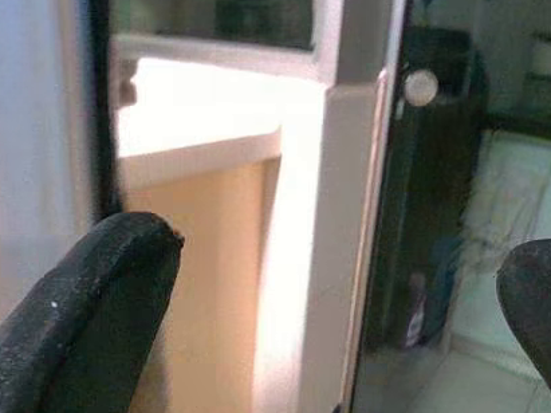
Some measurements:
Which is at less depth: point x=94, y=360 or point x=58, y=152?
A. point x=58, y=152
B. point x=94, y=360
B
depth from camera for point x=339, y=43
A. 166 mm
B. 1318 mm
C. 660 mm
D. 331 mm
C
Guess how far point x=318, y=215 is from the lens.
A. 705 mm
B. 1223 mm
A
